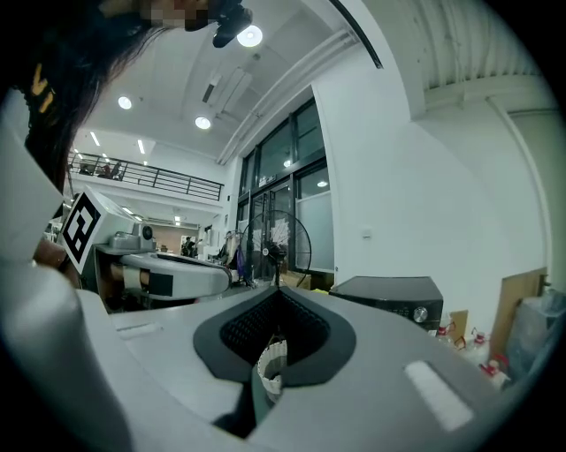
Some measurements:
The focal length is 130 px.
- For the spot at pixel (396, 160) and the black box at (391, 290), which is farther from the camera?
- The spot at pixel (396, 160).
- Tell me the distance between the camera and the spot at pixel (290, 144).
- 113.8 inches.
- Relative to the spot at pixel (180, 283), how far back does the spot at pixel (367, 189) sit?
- 46.8 inches.
